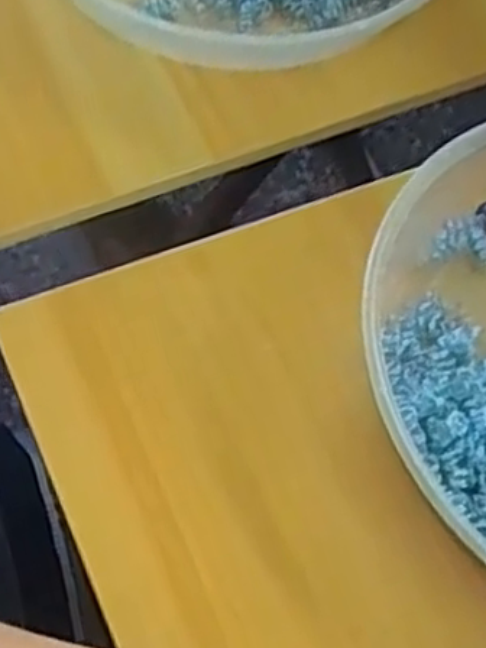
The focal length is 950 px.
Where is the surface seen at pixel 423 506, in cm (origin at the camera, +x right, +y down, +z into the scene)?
(7.2, 7.4, 39.0)

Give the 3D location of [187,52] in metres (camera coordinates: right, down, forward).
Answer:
(-0.026, -0.123, 0.431)

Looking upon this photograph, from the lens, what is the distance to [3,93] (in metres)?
0.487

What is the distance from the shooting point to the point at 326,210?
0.429 meters

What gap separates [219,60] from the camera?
436 mm

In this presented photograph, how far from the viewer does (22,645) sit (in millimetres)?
273

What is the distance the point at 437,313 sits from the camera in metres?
0.405

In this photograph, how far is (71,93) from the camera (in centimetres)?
48.1

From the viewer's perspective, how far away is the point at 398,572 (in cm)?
37.9

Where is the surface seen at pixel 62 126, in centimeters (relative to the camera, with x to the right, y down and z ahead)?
(-9.4, -10.2, 48.6)

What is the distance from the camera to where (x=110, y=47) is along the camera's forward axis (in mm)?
464

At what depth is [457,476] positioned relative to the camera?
0.362 meters
